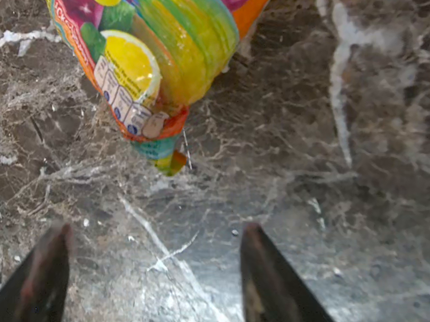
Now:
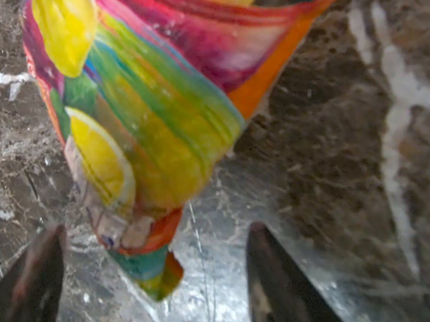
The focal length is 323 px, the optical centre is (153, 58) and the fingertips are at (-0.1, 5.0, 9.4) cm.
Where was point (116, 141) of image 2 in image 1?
[149, 48]
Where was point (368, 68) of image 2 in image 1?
[323, 19]
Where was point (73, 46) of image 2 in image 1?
out of view
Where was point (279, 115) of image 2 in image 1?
[258, 56]
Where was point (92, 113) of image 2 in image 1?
[129, 30]
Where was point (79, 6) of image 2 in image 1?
out of view
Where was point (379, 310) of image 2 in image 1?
[324, 194]
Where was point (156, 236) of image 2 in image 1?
[168, 128]
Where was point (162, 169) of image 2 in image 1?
[181, 68]
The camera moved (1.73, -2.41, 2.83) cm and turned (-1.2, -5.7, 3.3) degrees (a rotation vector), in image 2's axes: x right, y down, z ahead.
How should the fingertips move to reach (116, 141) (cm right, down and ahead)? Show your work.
Same point in image 1: (149, 48)
Lens distortion: small
Without the rotation = (149, 48) rotated by (1.2, 5.7, -3.3) degrees = (180, 40)
Shift in y = 40 - 141 = -101 px
Pixels from centre = 40 - 58 = -18 px
Depth = (focal length × move down - pixels from centre × move ahead) / shift = (323 × (-2.41) - (-18) × 2.83) / (-101) = (-778.43 - (-50.94)) / (-101) = -727.49 / (-101) = 7.2 cm
Right of the camera ≈ -0.8 cm
Down from the camera ≈ 1.7 cm
Offset = (right, down, depth) - fingertips = (-0.8, 1.7, 7.2) - (-0.1, 5.0, 9.4) = (-0.7, -3.3, -2.2) cm
Between the fingers? no
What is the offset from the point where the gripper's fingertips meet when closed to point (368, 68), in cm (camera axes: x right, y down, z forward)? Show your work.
Same point in image 1: (323, 19)
Lens distortion: small
Without the rotation = (323, 19) rotated by (1.2, 5.7, -3.3) degrees = (364, -2)
Shift in y = -2 - 68 = -70 px
Pixels from centre = -2 - 58 = -60 px
Depth = (focal length × move down - pixels from centre × move ahead) / shift = (323 × (-2.41) - (-60) × 2.83) / (-70) = (-778.43 - (-169.8)) / (-70) = -608.63 / (-70) = 8.7 cm
Right of the camera = (x - centre x) × depth / focal length = (368 - 153) × 8.7 / 323 = 5.8 cm
Down from the camera = (y - centre y) × depth / focal length = (68 - 58) × 8.7 / 323 = 0.3 cm
Offset = (right, down, depth) - fingertips = (5.8, 0.3, 8.7) - (-0.1, 5.0, 9.4) = (5.9, -4.7, -0.7) cm
Between the fingers? no
